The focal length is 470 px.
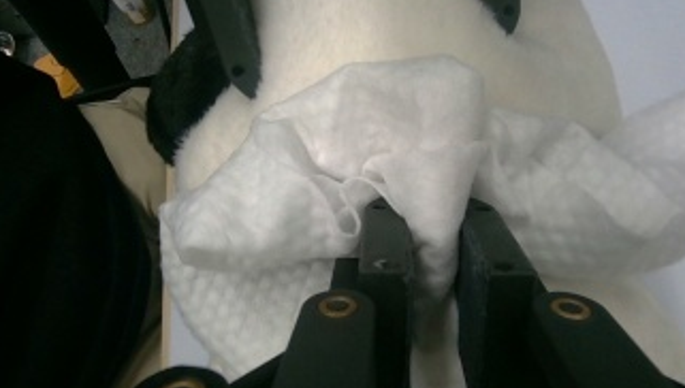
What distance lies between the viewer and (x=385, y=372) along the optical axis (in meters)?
0.075

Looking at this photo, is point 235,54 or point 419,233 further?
point 235,54

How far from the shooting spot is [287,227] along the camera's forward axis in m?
0.093

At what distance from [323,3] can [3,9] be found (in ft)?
5.029

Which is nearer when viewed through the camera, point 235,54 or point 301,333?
point 301,333

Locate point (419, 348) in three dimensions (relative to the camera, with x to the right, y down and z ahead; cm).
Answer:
(1.6, 3.2, 9.5)

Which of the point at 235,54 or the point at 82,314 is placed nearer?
the point at 235,54

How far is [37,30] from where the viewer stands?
1.603 ft

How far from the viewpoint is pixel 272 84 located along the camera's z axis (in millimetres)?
120

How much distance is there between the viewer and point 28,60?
122.9 centimetres

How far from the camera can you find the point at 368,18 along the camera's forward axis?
0.131 metres

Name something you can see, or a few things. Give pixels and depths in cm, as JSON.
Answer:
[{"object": "crumpled white wipe", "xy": [406, 143], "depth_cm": 9.3}]

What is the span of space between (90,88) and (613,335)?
61.7 centimetres

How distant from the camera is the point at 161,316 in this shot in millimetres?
352

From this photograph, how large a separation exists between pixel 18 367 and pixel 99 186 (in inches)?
4.81

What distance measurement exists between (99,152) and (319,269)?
0.317 metres

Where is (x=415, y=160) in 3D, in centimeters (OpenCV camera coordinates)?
(1.4, -0.6, 9.0)

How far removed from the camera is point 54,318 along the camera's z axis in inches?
11.82
